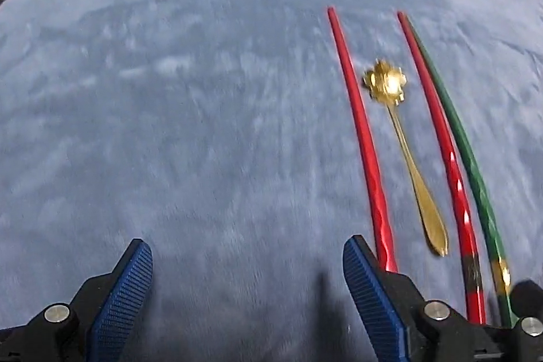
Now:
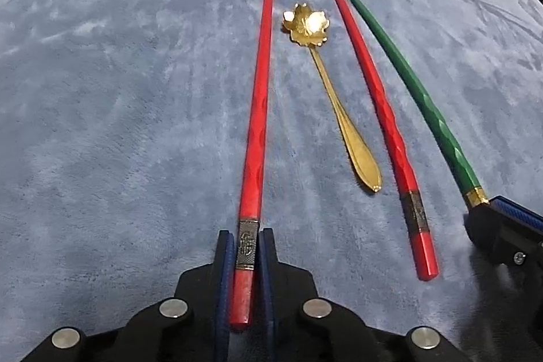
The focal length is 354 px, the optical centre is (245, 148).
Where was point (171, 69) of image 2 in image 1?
[261, 121]
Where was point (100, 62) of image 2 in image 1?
[188, 107]
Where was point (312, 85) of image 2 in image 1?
[391, 147]
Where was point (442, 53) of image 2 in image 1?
[501, 113]
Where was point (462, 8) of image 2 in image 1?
[519, 62]
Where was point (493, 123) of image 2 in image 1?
[541, 185]
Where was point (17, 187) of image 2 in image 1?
[107, 234]
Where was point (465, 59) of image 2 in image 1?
[521, 119]
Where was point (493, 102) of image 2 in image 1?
out of view
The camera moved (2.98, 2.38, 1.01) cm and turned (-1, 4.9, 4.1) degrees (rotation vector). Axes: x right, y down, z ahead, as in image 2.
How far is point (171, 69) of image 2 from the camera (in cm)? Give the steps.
Match in image 1: (261, 121)
Lens distortion: small
Without the rotation = (261, 121) rotated by (1, -4.9, -4.1) degrees = (229, 115)
Shift in x = 229 - 171 = 58 px
Pixels from centre = 229 - 245 = -16 px
Depth = (focal length · move right - pixels from centre · move ahead) / shift = (354 · 2.98 - (-16) · 1.01) / 58 = (1054.92 - (-16.16)) / 58 = 1071.08 / 58 = 18.5 cm
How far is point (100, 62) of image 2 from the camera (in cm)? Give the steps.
Match in image 1: (188, 107)
Lens distortion: too large to triangulate
Depth by eye ≈ 17.7 cm
